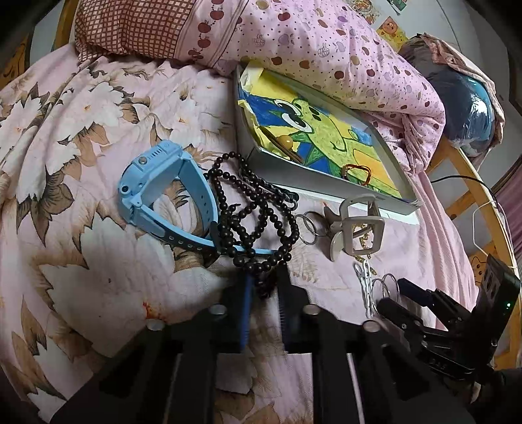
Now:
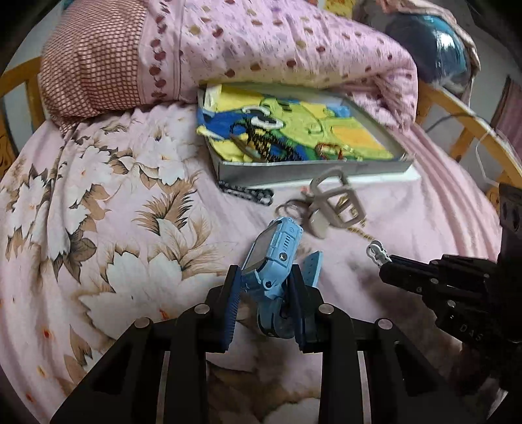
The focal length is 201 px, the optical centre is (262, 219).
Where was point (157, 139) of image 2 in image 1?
[181, 97]
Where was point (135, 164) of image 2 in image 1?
[150, 115]
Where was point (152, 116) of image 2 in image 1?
[180, 74]
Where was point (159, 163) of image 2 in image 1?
[174, 125]
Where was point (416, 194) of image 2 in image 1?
[413, 239]
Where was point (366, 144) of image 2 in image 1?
[380, 177]
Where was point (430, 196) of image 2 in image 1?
[424, 245]
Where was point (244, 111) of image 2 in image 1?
[276, 103]
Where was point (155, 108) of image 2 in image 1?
[186, 68]
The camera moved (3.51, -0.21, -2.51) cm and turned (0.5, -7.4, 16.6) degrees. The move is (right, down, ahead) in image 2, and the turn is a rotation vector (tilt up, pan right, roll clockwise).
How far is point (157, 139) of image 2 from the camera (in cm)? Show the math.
Same point in image 1: (181, 97)
Lens distortion: too large to triangulate
Depth: about 22.0 cm
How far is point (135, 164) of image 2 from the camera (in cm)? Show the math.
Same point in image 1: (150, 115)
Lens distortion: too large to triangulate
Depth: about 18.8 cm
